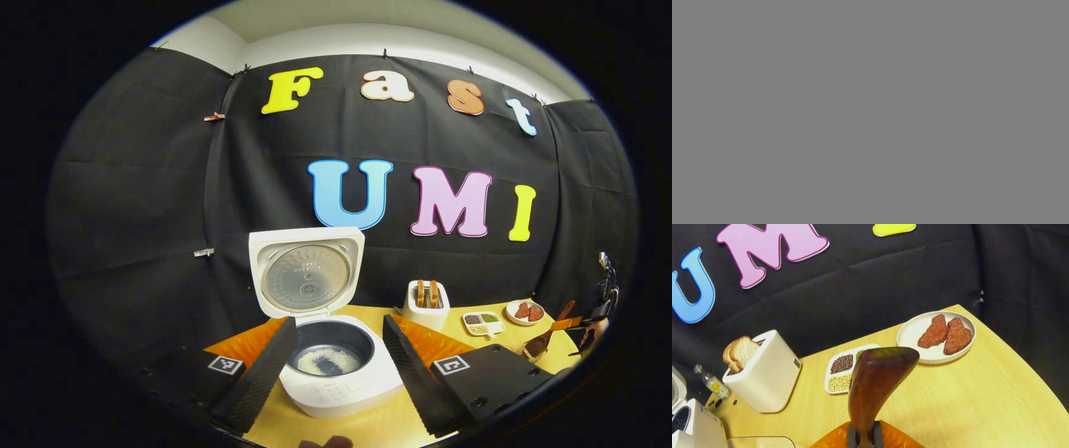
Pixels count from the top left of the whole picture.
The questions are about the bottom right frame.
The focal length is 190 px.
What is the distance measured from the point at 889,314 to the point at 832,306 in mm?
211

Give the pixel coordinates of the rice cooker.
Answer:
[693, 443]

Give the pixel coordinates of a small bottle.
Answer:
[711, 381]

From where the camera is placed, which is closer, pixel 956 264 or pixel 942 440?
pixel 942 440

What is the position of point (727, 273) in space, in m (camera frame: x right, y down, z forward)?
(-0.512, -0.263, 0.486)

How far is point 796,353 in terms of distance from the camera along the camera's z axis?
694 mm

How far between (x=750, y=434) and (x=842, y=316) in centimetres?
53.1

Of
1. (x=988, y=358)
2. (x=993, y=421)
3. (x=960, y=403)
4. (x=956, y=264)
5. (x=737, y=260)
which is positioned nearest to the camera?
(x=993, y=421)

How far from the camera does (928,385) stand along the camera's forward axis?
0.332 metres

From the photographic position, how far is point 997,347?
0.335 metres

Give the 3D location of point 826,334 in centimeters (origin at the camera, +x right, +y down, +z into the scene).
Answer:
(-16.4, -0.9, 67.7)

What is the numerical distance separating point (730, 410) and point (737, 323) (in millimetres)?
377

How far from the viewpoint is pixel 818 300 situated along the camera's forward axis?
2.005 feet

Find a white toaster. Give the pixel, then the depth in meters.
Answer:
[764,377], 0.378 meters

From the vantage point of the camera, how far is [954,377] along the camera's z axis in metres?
0.323

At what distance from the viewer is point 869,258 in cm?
57.0

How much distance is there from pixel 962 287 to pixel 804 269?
61.9 cm

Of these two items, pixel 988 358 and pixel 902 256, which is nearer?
pixel 988 358

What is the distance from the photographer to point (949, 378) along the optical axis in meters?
0.326

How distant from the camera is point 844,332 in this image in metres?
0.687

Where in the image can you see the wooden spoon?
[877, 377]
